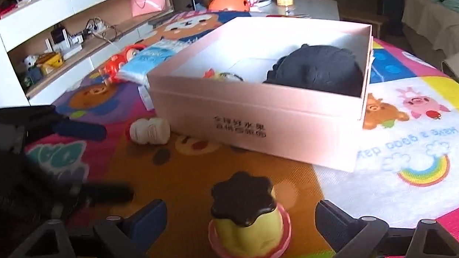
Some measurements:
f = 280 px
When pixel columns are numbered from the right, which object has the smaller column index, the white plush toy at (149, 130) or the pudding toy at (247, 225)?
the pudding toy

In a mirrored, selfie-style preview of this shot, which way from the white plush toy at (149, 130) is the pudding toy at (247, 225): left or right?
left

